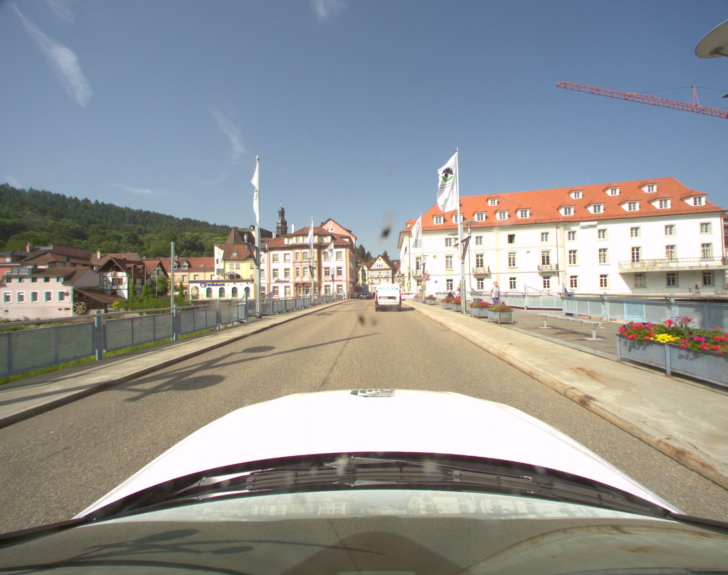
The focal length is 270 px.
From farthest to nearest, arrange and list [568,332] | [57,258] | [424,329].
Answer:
[57,258] → [424,329] → [568,332]

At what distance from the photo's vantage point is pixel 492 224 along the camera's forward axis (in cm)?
4049

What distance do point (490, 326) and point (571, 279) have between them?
37.8 m

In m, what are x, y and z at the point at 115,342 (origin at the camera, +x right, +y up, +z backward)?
(-6.03, -1.33, -6.48)

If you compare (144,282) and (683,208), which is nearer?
(683,208)

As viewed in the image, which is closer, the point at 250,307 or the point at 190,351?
the point at 190,351

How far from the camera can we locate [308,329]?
10574 millimetres

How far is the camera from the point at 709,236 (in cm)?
3512

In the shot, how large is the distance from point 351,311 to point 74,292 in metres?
64.3

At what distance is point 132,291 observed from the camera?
176 ft

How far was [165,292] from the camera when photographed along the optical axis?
6545cm

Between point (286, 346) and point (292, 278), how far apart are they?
48.7 m

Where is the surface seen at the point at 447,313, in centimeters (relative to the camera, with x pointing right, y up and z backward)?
(426, -147, -1476)

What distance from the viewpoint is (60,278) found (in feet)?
173

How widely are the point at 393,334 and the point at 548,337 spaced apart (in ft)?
14.2

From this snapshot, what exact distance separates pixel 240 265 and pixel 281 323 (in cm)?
6178

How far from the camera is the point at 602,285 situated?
37602 mm

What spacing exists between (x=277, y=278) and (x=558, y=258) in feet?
157

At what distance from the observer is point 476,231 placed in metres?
41.0

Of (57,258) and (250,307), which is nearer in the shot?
(250,307)

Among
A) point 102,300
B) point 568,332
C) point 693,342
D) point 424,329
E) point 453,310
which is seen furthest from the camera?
point 102,300

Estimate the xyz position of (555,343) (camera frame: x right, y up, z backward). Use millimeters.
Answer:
(4472, -1356, -6528)

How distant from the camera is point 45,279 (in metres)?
51.8
